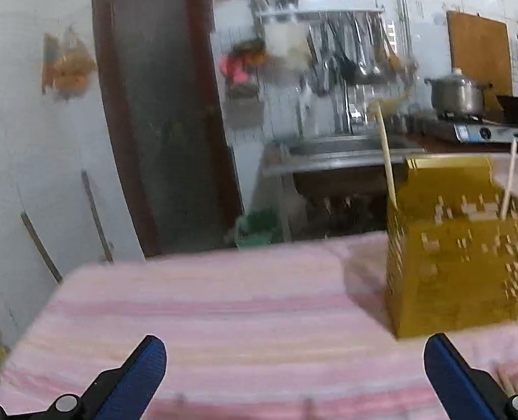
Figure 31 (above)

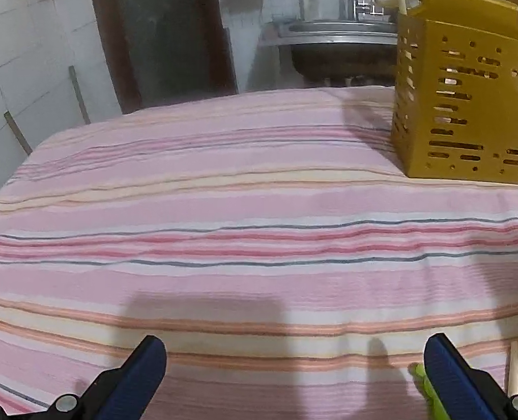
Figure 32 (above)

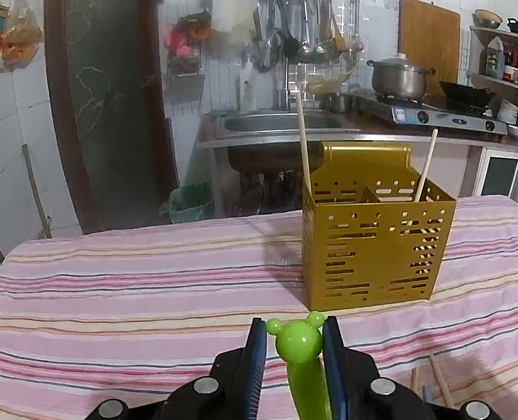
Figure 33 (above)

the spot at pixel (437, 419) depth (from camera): 0.06 meters
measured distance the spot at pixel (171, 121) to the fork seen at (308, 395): 1.57 meters
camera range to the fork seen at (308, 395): 0.10 meters
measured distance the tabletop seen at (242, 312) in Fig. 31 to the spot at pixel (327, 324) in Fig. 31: 0.10 meters
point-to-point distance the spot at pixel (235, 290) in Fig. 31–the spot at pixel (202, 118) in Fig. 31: 1.31 meters
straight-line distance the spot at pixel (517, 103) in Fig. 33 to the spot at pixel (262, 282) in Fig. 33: 2.21 meters
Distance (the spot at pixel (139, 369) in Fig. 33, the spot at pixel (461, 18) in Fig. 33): 2.20 meters
